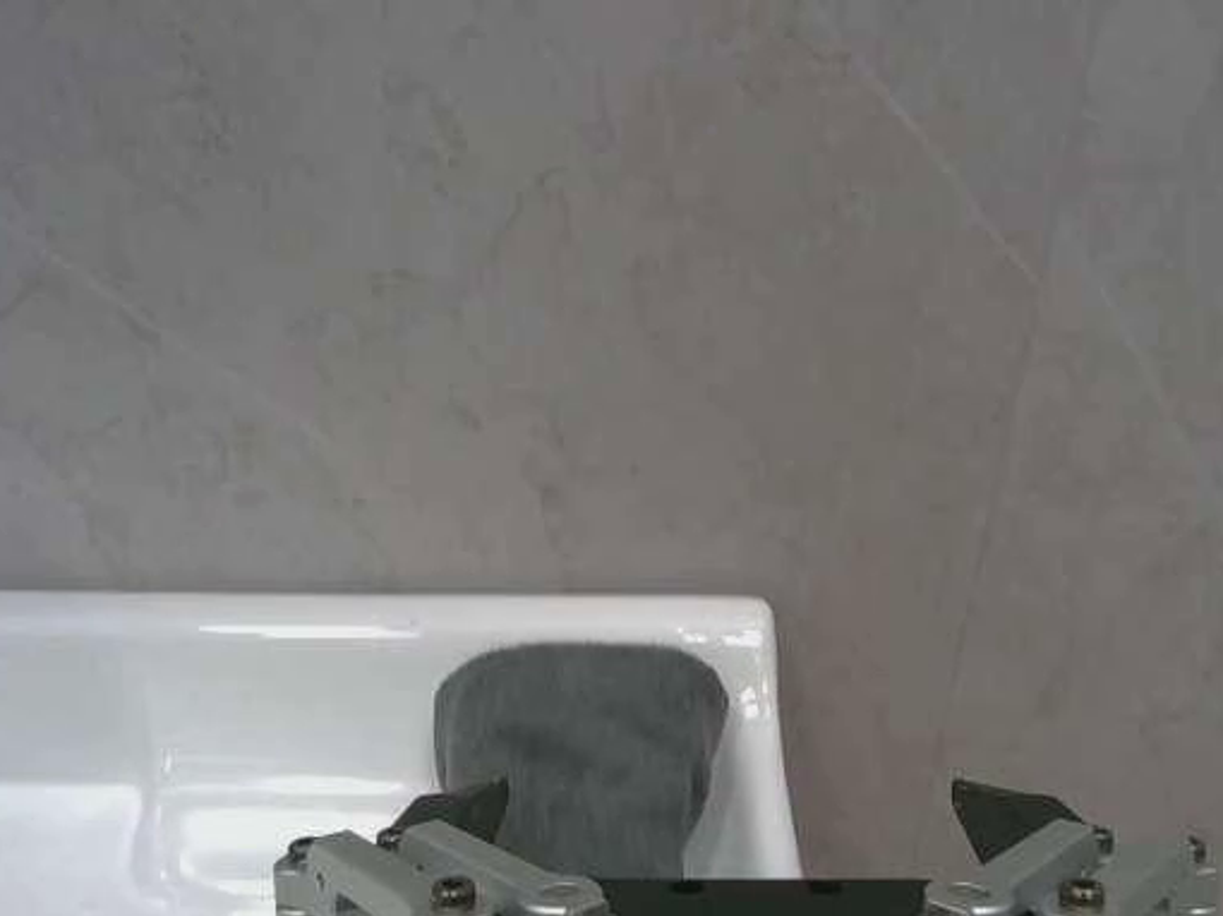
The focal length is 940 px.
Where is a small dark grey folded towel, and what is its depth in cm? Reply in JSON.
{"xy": [581, 742], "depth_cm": 26.5}
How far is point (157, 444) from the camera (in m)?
0.298
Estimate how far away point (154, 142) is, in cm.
25.3
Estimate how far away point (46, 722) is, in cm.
31.6
